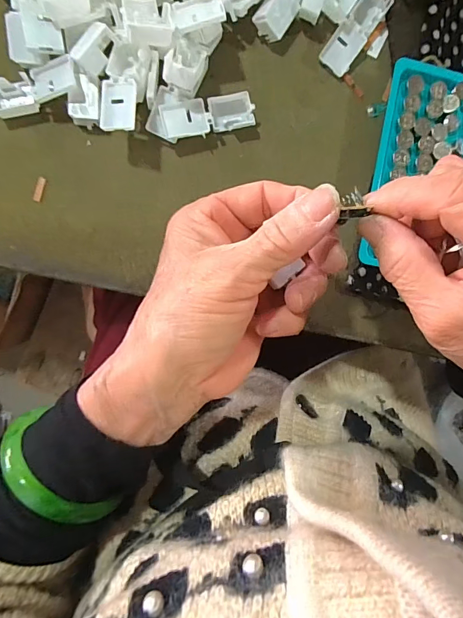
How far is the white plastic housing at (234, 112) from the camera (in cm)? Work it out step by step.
Edges: (209, 115), (254, 107)
Real span ≈ 2.9 cm
Span in the image = sqrt((254 - 209)^2 + (115 - 107)^2) = 46 px
Focal length ≈ 390 px
Depth = focal length * real span / span in the image = 390 * 2.9 / 46 = 24.6 cm
